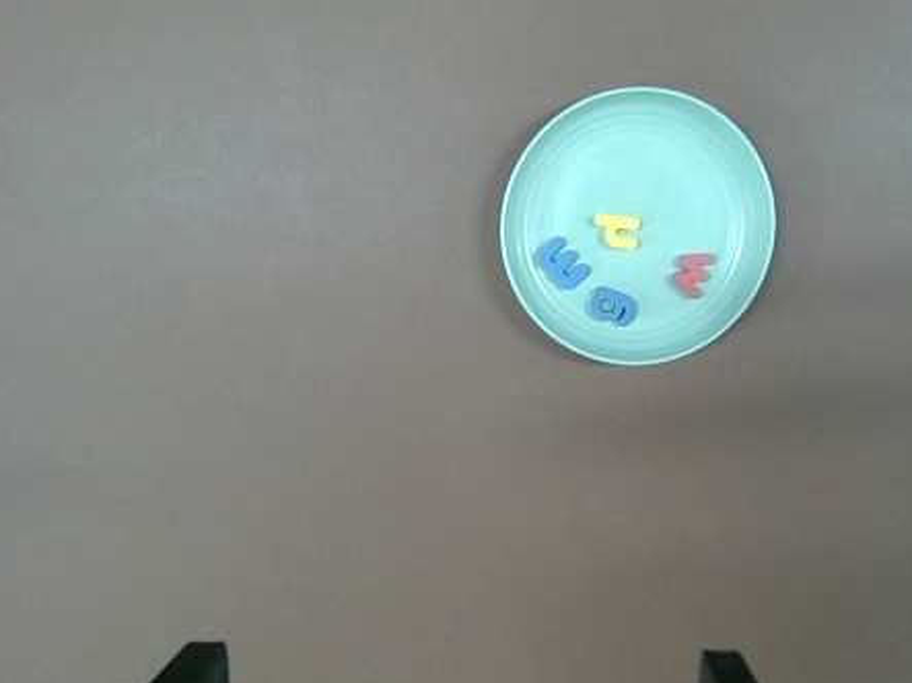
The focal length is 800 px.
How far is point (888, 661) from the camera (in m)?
0.681
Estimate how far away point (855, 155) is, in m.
0.593
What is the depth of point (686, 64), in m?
0.580
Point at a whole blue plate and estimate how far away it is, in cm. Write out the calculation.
Position in the image: (641, 208)
Opposite edges: (539, 325), (735, 128)
Span in pixels = sqrt((735 - 539)**2 + (325 - 128)**2) = 278 px
Physical span ~ 19.9 cm
Depth = focal length * physical span / span in pixels = 800 * 19.9 / 278 = 57.3 cm
